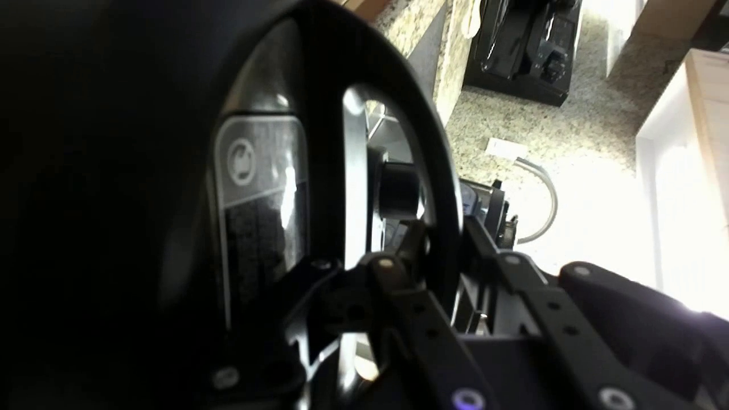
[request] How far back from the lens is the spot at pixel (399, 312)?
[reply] 9.9 centimeters
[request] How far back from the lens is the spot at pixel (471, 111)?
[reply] 141.5 centimeters
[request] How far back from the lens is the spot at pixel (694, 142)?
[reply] 96.3 centimeters
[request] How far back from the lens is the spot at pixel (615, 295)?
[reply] 11.0 centimeters
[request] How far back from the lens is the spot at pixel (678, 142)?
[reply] 107.9 centimeters
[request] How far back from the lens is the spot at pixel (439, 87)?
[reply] 104.3 centimeters
